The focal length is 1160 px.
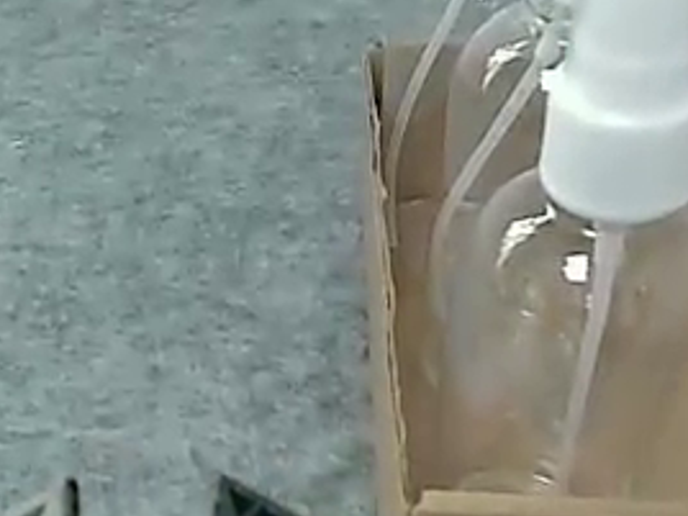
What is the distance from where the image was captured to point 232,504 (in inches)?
5.00

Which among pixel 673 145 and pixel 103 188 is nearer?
pixel 673 145

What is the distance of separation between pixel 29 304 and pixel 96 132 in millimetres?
81

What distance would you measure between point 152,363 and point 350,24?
0.174 metres

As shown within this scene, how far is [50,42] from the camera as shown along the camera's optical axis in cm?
40.2

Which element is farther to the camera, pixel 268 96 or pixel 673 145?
pixel 268 96

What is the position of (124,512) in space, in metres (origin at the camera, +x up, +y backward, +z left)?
(-0.058, -0.257, 0.049)

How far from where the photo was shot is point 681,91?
186mm

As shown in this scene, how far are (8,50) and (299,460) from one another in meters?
0.201

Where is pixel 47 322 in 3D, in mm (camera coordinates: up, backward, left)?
(-17, -302, 78)

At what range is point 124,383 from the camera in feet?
0.943

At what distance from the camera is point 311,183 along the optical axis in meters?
0.356

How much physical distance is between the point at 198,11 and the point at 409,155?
0.138m

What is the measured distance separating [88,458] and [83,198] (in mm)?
100

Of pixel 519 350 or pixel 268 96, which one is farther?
pixel 268 96

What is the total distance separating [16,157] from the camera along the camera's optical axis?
1.158 ft

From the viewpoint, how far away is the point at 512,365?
233 millimetres

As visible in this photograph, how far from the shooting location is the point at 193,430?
0.911 ft

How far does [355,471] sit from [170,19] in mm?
210

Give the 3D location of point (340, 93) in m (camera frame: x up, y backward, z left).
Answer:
(0.054, -0.392, 0.002)

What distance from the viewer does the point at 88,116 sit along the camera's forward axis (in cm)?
37.2
